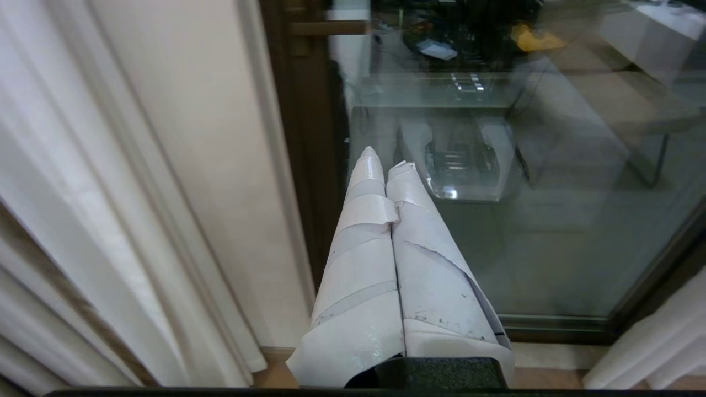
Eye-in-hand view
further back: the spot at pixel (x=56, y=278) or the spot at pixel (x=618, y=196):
spot at pixel (x=618, y=196)
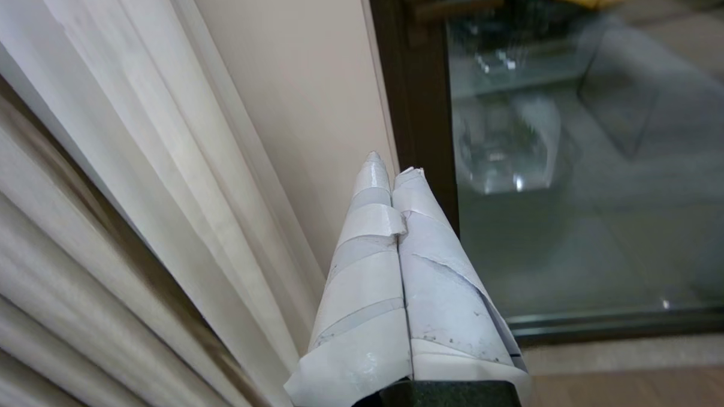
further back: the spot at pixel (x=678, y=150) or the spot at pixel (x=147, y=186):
spot at pixel (x=678, y=150)
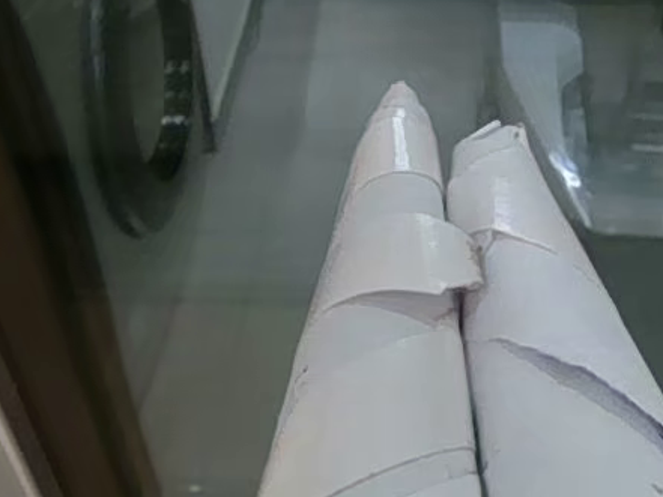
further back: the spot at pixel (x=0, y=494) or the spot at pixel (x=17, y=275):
spot at pixel (x=0, y=494)
